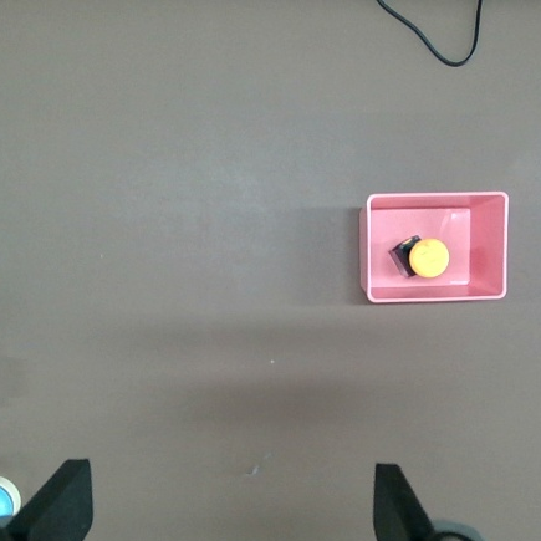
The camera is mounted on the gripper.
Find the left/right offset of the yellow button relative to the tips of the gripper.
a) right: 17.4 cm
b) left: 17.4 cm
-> a)
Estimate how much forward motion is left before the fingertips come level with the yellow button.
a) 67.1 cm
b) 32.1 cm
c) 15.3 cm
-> b)
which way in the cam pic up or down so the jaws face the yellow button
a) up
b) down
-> a)
